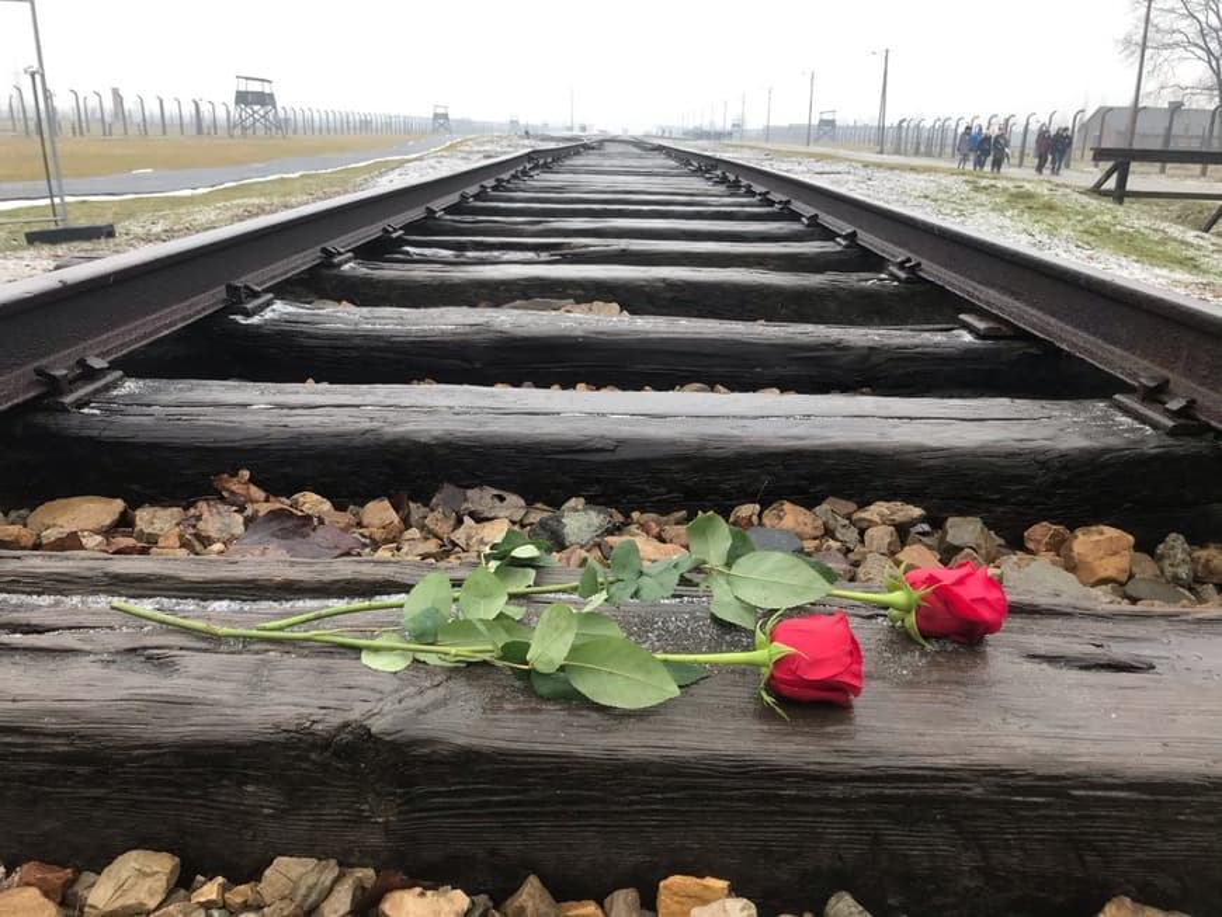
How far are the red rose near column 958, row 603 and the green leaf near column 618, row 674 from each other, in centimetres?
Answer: 21.2 centimeters
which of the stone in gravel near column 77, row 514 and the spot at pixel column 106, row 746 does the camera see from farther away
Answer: the stone in gravel near column 77, row 514
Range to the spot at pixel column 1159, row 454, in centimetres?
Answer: 101.9 centimeters
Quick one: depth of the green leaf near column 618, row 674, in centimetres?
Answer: 82.1 centimeters
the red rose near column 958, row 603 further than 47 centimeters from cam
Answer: yep
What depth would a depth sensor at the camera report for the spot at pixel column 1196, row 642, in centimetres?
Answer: 85.8 centimeters
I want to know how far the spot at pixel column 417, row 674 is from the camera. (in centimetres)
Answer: 83.2 centimeters
